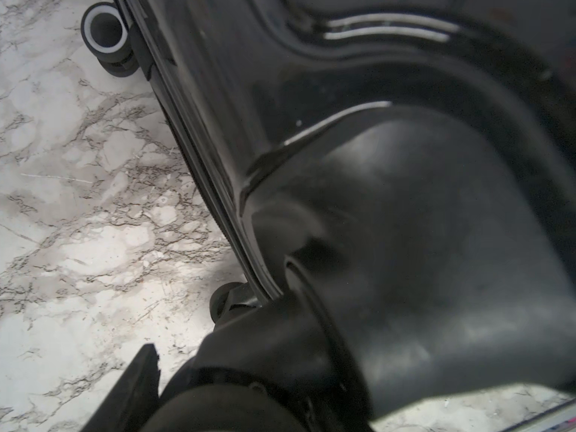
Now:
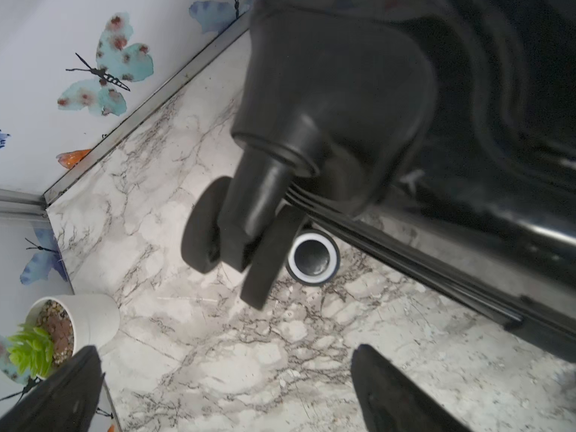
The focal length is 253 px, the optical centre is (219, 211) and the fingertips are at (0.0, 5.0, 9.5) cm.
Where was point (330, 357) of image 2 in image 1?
[193, 240]
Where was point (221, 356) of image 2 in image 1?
[87, 238]
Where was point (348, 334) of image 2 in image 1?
[211, 220]
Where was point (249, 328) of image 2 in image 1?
[121, 211]
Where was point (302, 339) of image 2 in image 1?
[171, 223]
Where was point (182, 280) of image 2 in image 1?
[55, 158]
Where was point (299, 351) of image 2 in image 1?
[166, 234]
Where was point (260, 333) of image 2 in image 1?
[132, 217]
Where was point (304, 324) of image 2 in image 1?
[175, 209]
